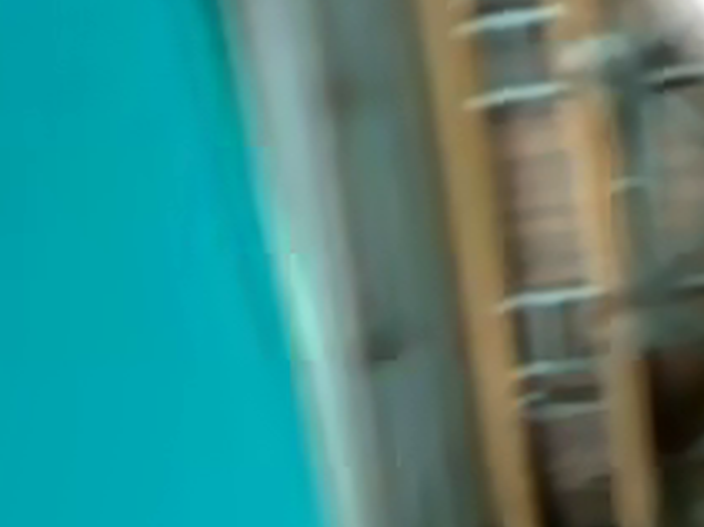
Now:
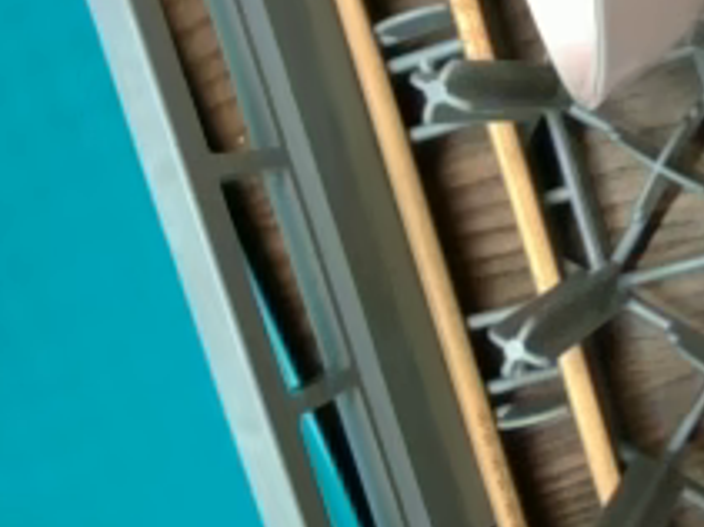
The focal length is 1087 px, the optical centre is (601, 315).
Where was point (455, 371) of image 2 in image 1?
[483, 351]
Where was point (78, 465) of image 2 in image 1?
[31, 398]
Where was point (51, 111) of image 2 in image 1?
[70, 12]
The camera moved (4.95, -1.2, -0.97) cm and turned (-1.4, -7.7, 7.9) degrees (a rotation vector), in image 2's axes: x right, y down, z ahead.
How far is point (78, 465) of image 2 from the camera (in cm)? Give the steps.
In image 1: (31, 398)
Lens distortion: small
Corrected for the turn = (31, 398) rotated by (1.4, 7.7, -7.9) degrees = (220, 431)
Disparity in x = 220 − 78 = 142 px
Pixels from centre = 220 − 601 = -381 px
Depth = (focal length × move right − pixels from centre × move ahead) / disparity = (1087 × 4.95 − (-381) × (-0.97)) / 142 = (5380.65 − 369.57) / 142 = 5011.08 / 142 = 35.3 cm
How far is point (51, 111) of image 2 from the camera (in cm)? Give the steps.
In image 1: (70, 12)
Lens distortion: small
Corrected for the turn = (70, 12) rotated by (1.4, 7.7, -7.9) degrees = (202, 64)
Disparity in x = 202 − 51 = 151 px
Pixels from centre = 202 − 601 = -399 px
Depth = (focal length × move right − pixels from centre × move ahead) / disparity = (1087 × 4.95 − (-399) × (-0.97)) / 151 = (5380.65 − 387.03) / 151 = 4993.62 / 151 = 33.1 cm
